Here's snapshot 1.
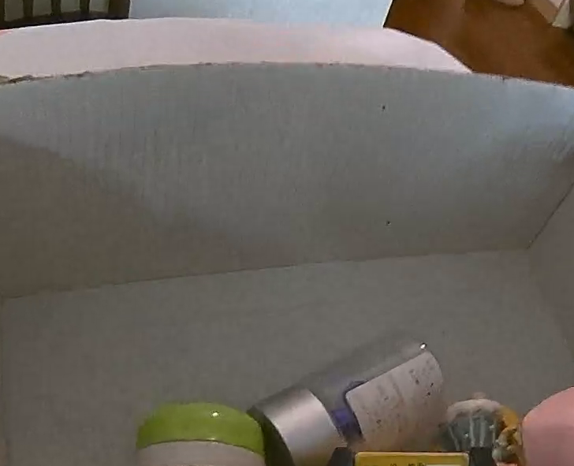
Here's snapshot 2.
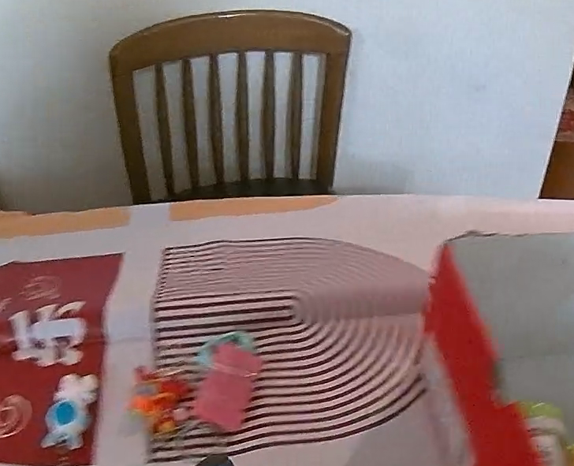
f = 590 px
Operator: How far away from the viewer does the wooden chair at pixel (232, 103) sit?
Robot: 117 centimetres
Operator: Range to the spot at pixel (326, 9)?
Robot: 109 centimetres
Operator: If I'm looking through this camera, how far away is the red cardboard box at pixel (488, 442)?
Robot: 27 centimetres
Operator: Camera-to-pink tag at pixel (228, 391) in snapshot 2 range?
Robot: 36 centimetres
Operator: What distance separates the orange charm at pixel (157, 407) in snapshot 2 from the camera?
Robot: 36 centimetres
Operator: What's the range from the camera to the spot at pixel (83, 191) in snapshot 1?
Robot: 21 centimetres
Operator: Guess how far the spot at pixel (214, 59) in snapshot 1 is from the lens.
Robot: 37 centimetres
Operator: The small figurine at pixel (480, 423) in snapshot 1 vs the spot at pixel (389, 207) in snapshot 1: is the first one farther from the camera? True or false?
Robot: False
